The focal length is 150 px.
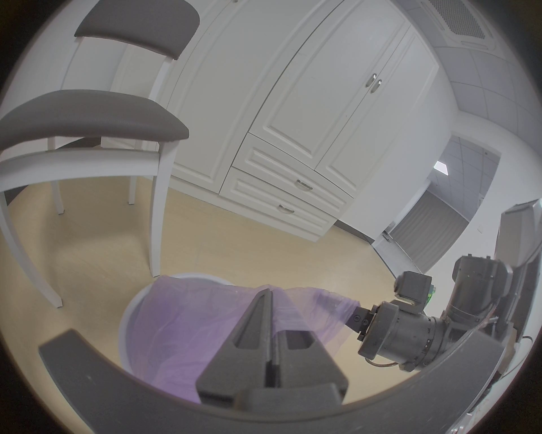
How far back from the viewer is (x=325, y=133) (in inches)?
25.65

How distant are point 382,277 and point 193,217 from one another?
6.271 ft

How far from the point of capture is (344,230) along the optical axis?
6.087 ft

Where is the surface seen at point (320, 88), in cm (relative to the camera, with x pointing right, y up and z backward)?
(22.8, 59.4, -51.9)

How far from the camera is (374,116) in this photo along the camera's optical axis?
0.601m

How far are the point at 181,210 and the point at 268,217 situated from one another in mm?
509

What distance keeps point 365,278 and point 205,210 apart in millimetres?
1373

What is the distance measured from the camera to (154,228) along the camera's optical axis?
0.266m

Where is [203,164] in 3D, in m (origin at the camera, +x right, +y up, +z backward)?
(-0.339, 0.265, -0.669)

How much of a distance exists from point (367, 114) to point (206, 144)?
0.852 m

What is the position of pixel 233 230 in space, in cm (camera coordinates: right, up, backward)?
(-19.3, -7.0, -74.5)

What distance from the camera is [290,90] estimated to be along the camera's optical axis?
0.517 m

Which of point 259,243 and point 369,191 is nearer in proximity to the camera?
point 259,243

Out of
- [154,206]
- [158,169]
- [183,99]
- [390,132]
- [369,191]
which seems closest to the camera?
[158,169]

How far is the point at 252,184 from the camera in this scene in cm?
77.1

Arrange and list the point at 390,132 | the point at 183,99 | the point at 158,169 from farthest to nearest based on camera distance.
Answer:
the point at 390,132 → the point at 183,99 → the point at 158,169

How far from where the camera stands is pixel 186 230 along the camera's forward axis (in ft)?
1.891

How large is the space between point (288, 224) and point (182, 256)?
2.199ft

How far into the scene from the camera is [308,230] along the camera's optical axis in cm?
102.0

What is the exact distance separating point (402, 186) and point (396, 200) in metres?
0.221

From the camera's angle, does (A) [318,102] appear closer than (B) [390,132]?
Yes

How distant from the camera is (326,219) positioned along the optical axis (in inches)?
38.64

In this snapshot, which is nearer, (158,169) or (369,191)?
(158,169)
